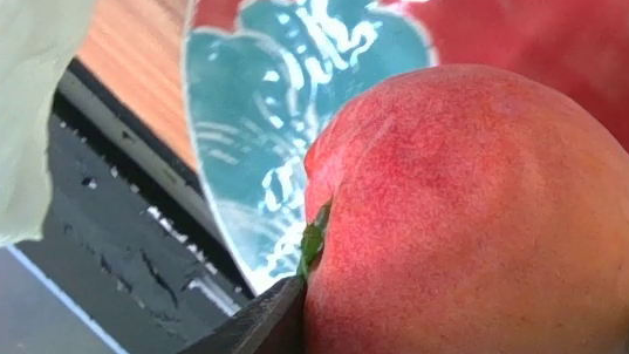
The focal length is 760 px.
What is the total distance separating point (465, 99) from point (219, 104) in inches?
5.18

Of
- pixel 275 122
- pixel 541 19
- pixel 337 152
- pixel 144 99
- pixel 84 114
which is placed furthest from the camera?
pixel 84 114

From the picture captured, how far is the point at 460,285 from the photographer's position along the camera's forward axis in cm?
11.3

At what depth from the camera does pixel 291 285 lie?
0.436 feet

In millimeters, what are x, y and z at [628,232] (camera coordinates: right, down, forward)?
(52, 9, 118)

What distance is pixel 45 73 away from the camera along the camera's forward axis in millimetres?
201

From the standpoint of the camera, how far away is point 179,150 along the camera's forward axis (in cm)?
31.1

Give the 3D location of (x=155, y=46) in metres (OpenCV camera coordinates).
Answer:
(-0.055, -0.046, 0.289)

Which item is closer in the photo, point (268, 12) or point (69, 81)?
point (268, 12)

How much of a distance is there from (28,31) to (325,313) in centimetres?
11.0

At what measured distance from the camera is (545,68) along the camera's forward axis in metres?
0.18

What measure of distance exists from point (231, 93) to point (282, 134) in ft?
0.06

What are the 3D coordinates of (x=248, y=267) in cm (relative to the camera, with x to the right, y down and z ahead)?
(-2.1, 3.2, 27.2)

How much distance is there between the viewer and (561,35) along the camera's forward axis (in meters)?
0.17

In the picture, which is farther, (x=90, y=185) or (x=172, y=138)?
(x=90, y=185)

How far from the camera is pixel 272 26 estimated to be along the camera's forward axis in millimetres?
219

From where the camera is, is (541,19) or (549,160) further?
(541,19)

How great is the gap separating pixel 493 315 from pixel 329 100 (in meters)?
0.13

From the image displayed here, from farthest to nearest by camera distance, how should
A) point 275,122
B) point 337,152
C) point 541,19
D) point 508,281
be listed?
point 275,122 → point 541,19 → point 337,152 → point 508,281

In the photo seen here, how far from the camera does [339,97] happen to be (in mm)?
226

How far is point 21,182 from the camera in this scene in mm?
202

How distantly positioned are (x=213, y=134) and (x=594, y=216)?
0.508 feet

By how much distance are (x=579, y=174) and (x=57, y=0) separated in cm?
13.7
